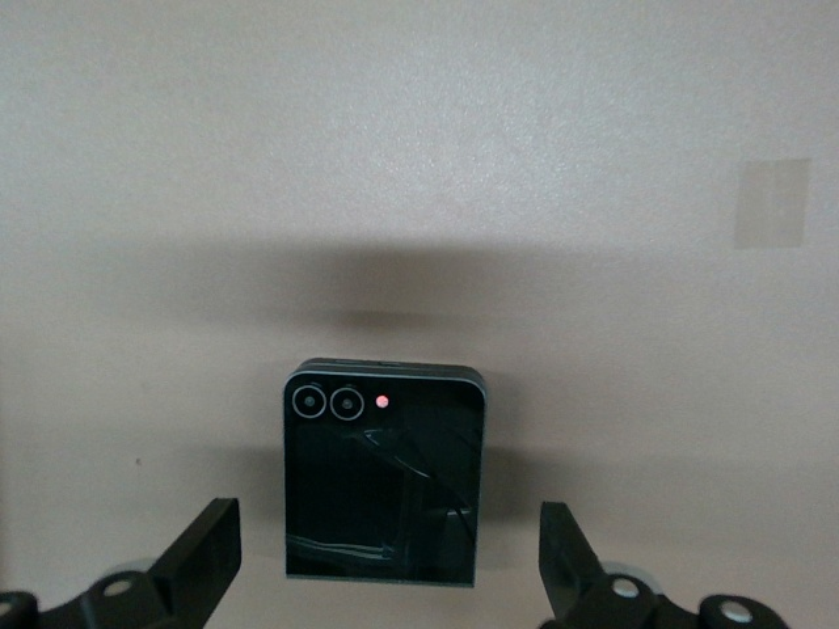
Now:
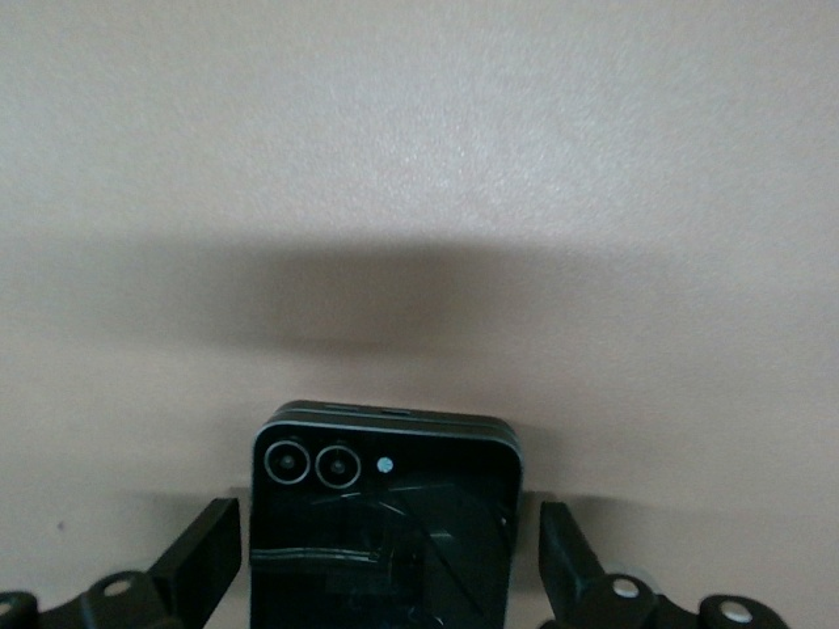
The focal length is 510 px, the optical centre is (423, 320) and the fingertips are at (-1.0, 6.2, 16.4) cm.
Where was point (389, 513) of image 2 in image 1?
[386, 438]
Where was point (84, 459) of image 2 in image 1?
[154, 409]
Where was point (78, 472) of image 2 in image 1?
[149, 420]
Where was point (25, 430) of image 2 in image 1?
[108, 389]
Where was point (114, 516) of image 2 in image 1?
[178, 454]
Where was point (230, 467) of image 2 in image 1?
[265, 411]
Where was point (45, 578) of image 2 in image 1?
[128, 506]
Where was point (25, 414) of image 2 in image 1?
[107, 376]
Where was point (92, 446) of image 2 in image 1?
[159, 399]
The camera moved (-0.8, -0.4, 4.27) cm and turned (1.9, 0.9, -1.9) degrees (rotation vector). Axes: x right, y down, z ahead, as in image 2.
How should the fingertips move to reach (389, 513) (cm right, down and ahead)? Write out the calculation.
In image 1: (386, 438)
Lens distortion: small
Corrected for the turn = (386, 438) rotated by (-1.9, -0.9, 1.9) degrees = (373, 455)
Shift in y = 455 - 513 = -58 px
Pixels from centre = 455 - 320 = 135 px
Depth = (focal length * move down - pixels from centre * move ahead) / shift = (510 * (-0.4) - 135 * 4.27) / (-58) = (-204 - 576.45) / (-58) = -780.45 / (-58) = 13.5 cm
Right of the camera = (x - centre x) * depth / focal length = (389 - 423) * 13.5 / 510 = -0.9 cm
Down from the camera = (y - centre y) * depth / focal length = (513 - 320) * 13.5 / 510 = 5.1 cm
Offset = (right, down, depth) - fingertips = (-0.9, 5.1, 13.5) - (-1.0, 6.2, 16.4) = (0.1, -1.1, -2.9) cm
Is that point where the fingertips would close? maybe
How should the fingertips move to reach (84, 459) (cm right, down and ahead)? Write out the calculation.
In image 1: (154, 409)
Lens distortion: small
Corrected for the turn = (154, 409) rotated by (-1.9, -0.9, 1.9) degrees = (139, 418)
Shift in x = 139 - 84 = 55 px
Pixels from centre = 139 - 423 = -284 px
Depth = (focal length * move right - pixels from centre * move ahead) / shift = (510 * (-0.8) - (-284) * 4.27) / 55 = (-408 - (-1212.68)) / 55 = 804.68 / 55 = 14.6 cm
Right of the camera = (x - centre x) * depth / focal length = (84 - 423) * 14.6 / 510 = -9.7 cm
Down from the camera = (y - centre y) * depth / focal length = (459 - 320) * 14.6 / 510 = 4.0 cm
Offset = (right, down, depth) - fingertips = (-9.7, 4.0, 14.6) - (-1.0, 6.2, 16.4) = (-8.7, -2.2, -1.8) cm
Is that point where the fingertips would close? no
